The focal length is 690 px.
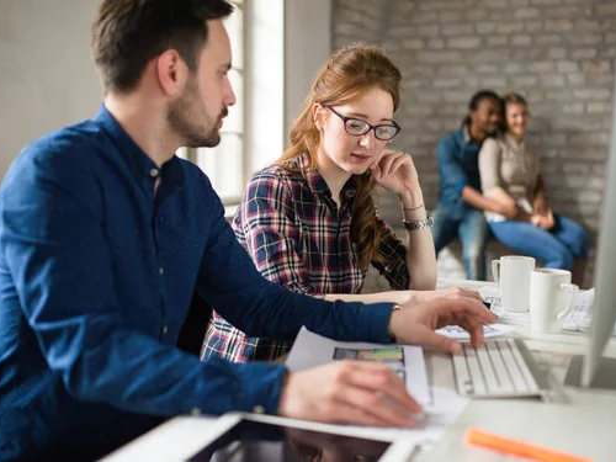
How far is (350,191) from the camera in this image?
174 cm

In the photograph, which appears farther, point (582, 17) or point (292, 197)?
point (582, 17)

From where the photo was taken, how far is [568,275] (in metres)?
1.28

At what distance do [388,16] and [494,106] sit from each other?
1103mm

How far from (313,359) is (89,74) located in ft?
5.38

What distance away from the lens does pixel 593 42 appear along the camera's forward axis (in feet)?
15.7

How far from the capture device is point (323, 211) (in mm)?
1632

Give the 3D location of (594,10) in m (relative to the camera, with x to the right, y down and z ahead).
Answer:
(1.99, -1.53, 4.74)

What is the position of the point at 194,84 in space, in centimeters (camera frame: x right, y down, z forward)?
(-17, -21, 101)

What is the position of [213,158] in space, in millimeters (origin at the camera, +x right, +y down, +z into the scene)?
(-492, -380, 3636)

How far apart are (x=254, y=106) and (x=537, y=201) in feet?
6.73

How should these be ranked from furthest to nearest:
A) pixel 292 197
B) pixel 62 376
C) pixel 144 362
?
pixel 292 197
pixel 62 376
pixel 144 362

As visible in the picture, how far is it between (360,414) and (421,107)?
4591 mm

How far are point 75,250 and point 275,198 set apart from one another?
29.2 inches

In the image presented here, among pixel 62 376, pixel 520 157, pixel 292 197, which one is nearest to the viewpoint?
pixel 62 376

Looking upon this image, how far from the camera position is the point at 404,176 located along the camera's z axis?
1.85m

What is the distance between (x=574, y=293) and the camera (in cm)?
122

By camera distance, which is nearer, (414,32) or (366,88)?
(366,88)

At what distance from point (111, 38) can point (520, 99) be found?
4.08 metres

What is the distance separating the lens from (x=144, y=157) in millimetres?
1007

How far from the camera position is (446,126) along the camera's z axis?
5074mm

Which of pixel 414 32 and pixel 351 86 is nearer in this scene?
pixel 351 86

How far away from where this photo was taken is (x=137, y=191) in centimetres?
98
